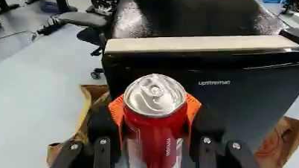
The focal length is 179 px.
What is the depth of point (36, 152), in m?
1.005
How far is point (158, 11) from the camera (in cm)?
54.0
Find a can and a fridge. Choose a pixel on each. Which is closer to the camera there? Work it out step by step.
Can: at (153, 149), depth: about 15.1 cm
Fridge: at (225, 113), depth: about 45.5 cm
Depths: 15.1 < 45.5
Closer: can
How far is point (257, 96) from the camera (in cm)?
42.2
